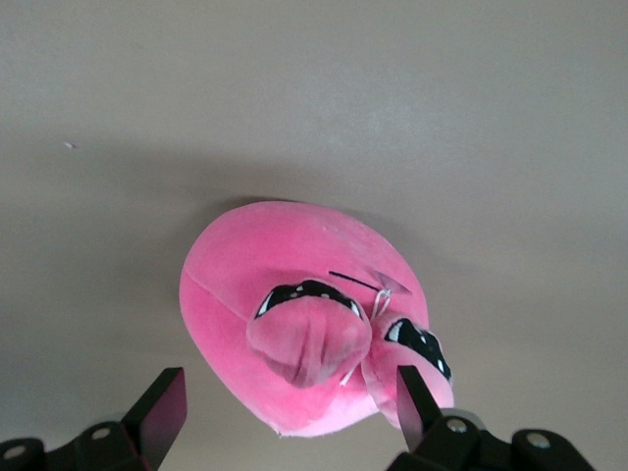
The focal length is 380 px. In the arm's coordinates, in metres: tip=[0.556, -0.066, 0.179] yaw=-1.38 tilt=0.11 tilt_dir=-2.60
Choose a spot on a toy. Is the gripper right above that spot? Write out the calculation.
Toy: pixel (304, 308)
Spot straight below the gripper: (291, 372)
Gap right in the picture ≈ 0.007 m
Gap up in the picture ≈ 0.025 m
Picture right, in the arm's axes = (cos(yaw), sin(yaw)) = (cos(-1.38), sin(-1.38)) = (0.190, -0.982)
Picture up, in the arm's axes = (-sin(yaw), cos(yaw)) = (0.982, 0.190)
Move = gap right × picture right + gap up × picture up = 0.007 × (0.190, -0.982) + 0.025 × (0.982, 0.190) = (0.026, -0.002) m
Target = tip + move = (0.556, -0.066) + (0.026, -0.002) = (0.582, -0.068) m
Length of the move = √(0.026² + (-0.002)²) = 0.026 m
Lined up (within 0.02 m)? 0.026 ≥ 0.02, so no
